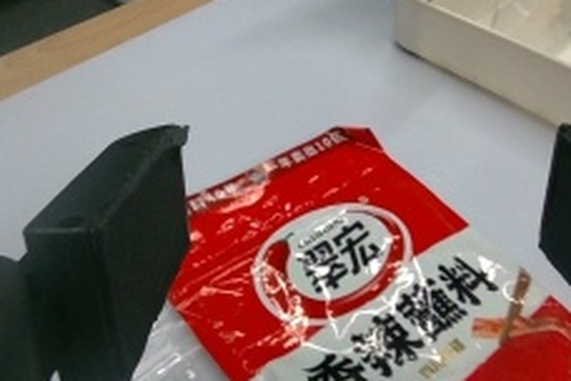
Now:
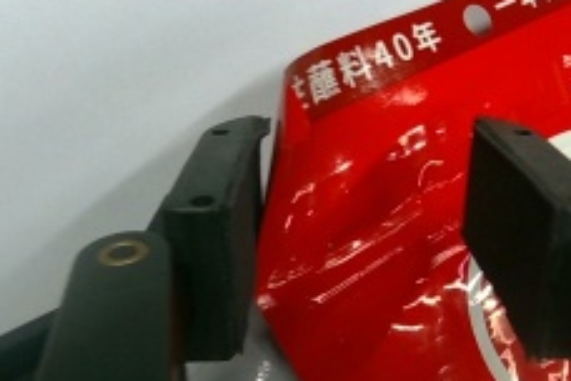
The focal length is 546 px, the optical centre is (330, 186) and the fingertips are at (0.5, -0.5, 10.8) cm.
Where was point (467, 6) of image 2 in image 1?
[253, 172]
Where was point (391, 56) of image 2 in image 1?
[213, 197]
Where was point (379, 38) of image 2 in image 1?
[209, 191]
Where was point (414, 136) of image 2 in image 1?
[228, 223]
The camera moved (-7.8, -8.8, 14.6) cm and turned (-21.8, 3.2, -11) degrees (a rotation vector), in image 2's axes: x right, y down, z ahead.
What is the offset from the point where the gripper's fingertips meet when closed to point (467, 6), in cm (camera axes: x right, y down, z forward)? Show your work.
Same point in image 1: (253, 172)
Lens distortion: small
Corrected for the turn = (253, 172) rotated by (21.8, -3.2, 11) degrees = (239, -69)
Parallax in x = 239 - 467 = -228 px
Pixels from centre = 239 - 330 = -91 px
Depth = (focal length * move right - pixels from centre * move ahead) / parallax = (546 * (-7.8) - (-91) * 14.6) / (-228) = (-4258.8 - (-1328.6)) / (-228) = -2930.2 / (-228) = 12.9 cm
Right of the camera = (x - centre x) * depth / focal length = (467 - 330) * 12.9 / 546 = 3.2 cm
Down from the camera = (y - centre y) * depth / focal length = (6 - 186) * 12.9 / 546 = -4.3 cm
Offset = (right, down, depth) - fingertips = (3.2, -4.3, 12.9) - (0.5, -0.5, 10.8) = (2.7, -3.8, 2.1) cm
Between the fingers? no
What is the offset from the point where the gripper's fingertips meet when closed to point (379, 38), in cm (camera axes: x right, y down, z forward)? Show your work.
Same point in image 1: (209, 191)
Lens distortion: small
Corrected for the turn = (209, 191) rotated by (21.8, -3.2, 11) degrees = (188, -57)
Parallax in x = 188 - 379 = -191 px
Pixels from centre = 188 - 330 = -142 px
Depth = (focal length * move right - pixels from centre * move ahead) / parallax = (546 * (-7.8) - (-142) * 14.6) / (-191) = (-4258.8 - (-2073.2)) / (-191) = -2185.6 / (-191) = 11.4 cm
Right of the camera = (x - centre x) * depth / focal length = (379 - 330) * 11.4 / 546 = 1.0 cm
Down from the camera = (y - centre y) * depth / focal length = (38 - 186) * 11.4 / 546 = -3.1 cm
Offset = (right, down, depth) - fingertips = (1.0, -3.1, 11.4) - (0.5, -0.5, 10.8) = (0.5, -2.6, 0.6) cm
Between the fingers? no
